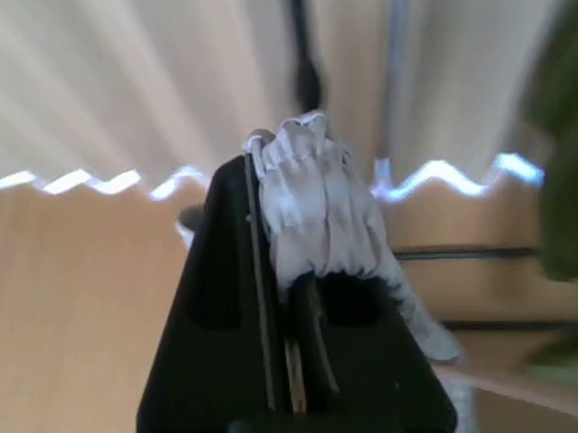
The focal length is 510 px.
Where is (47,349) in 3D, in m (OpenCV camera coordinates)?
(-0.654, 0.362, 1.304)

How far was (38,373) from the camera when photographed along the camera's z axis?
50.65 inches

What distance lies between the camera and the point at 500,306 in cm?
112.5

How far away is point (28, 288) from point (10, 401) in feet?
0.991

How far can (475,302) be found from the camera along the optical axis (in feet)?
3.718

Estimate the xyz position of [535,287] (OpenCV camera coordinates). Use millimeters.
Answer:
(510, 147, 1130)

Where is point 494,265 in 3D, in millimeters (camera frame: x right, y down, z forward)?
(439, 104, 1155)

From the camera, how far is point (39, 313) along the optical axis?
1.342m

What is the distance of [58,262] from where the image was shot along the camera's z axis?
1.387m

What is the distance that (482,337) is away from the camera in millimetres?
1126

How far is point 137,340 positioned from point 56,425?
0.967ft

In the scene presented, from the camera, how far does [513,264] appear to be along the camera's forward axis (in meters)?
1.150

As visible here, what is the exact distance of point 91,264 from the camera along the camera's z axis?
1.369 metres

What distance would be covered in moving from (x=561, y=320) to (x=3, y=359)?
1366 millimetres

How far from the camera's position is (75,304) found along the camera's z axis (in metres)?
1.336
